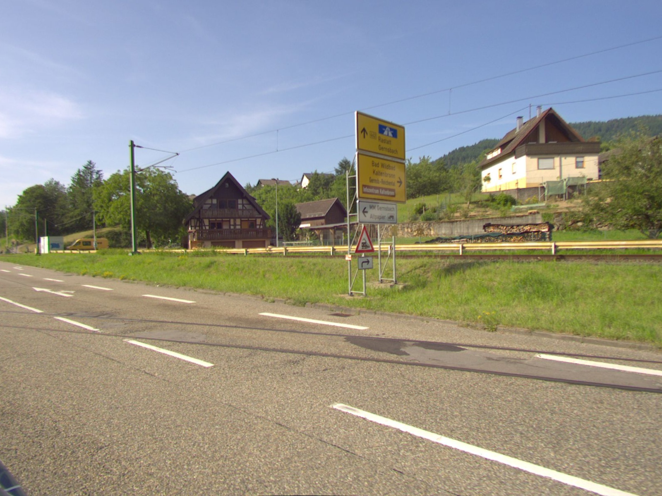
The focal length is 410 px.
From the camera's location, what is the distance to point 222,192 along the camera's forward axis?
50.3 m

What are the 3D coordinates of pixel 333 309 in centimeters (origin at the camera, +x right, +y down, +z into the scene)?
(5, 148, 1025)

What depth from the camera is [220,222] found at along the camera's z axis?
165 ft

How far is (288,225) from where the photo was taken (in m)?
44.9

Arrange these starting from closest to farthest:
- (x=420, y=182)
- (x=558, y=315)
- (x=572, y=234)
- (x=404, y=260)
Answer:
(x=558, y=315) < (x=404, y=260) < (x=572, y=234) < (x=420, y=182)

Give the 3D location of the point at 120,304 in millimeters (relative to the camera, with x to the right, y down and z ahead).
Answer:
(-5969, 1549, 11363)

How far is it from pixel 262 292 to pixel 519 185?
49174 mm

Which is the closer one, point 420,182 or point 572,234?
point 572,234

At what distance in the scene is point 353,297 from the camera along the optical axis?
1130cm

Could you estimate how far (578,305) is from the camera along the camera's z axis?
338 inches

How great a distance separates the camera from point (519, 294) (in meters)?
9.53

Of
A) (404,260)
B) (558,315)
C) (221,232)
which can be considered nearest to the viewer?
(558,315)

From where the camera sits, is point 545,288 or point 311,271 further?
point 311,271

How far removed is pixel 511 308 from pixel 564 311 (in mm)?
902

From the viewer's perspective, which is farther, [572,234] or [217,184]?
[217,184]

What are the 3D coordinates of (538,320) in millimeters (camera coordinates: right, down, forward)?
(3730, 1282, 7689)

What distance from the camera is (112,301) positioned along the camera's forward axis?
12.0 metres

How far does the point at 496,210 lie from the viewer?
145ft

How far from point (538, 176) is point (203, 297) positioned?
4977cm

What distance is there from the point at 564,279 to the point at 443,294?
8.69 feet

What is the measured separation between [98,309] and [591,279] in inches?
477

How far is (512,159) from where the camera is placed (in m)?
55.0

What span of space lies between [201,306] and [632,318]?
9.52 m
